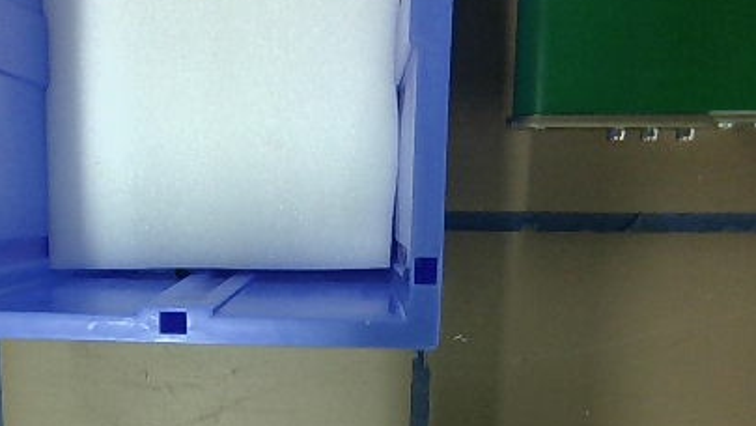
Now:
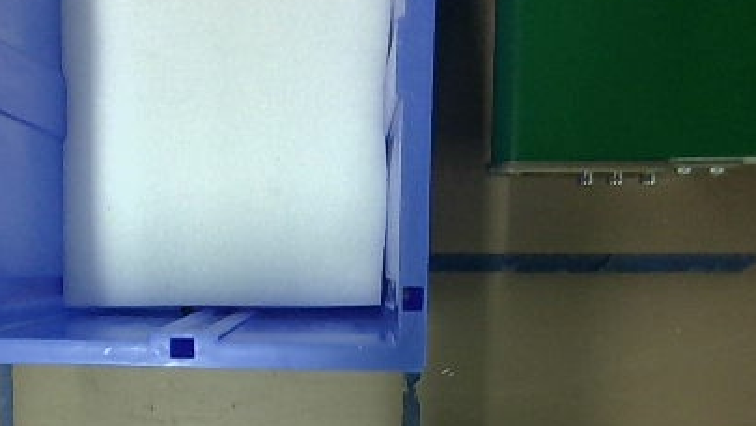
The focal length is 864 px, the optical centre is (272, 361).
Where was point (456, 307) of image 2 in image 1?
[471, 268]
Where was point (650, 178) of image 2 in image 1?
[688, 133]
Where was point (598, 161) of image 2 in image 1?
[630, 115]
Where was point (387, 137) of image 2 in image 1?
[398, 86]
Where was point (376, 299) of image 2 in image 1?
[385, 262]
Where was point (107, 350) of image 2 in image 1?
[92, 324]
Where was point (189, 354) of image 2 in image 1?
[181, 329]
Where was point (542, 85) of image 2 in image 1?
[571, 28]
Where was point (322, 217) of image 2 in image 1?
[326, 173]
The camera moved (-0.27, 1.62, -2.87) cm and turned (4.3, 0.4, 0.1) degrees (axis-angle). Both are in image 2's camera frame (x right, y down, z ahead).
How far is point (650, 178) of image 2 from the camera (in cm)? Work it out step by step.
Same point in image 1: (688, 133)
Lens distortion: small
Without the rotation = (688, 133) rotated by (-4.3, -0.4, -0.1) degrees = (673, 201)
Disparity in x = 673 - 650 = 23 px
Pixels from centre = 673 - 272 = 401 px
Depth = (focal length * move right - pixels from centre * move ahead) / disparity = (864 * (-0.27) - 401 * (-2.87)) / 23 = (-233.28 - (-1150.87)) / 23 = 917.59 / 23 = 39.9 cm
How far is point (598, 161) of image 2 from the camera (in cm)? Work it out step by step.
Same point in image 1: (630, 115)
Lens distortion: small
Without the rotation = (630, 115) rotated by (-4.3, -0.4, -0.1) degrees = (616, 184)
Disparity in y = 184 - 161 = 23 px
Pixels from centre = 184 - 361 = -177 px
Depth = (focal length * move down - pixels from centre * move ahead) / disparity = (864 * 1.62 - (-177) * (-2.87)) / 23 = (1399.68 - 507.99) / 23 = 891.69 / 23 = 38.8 cm
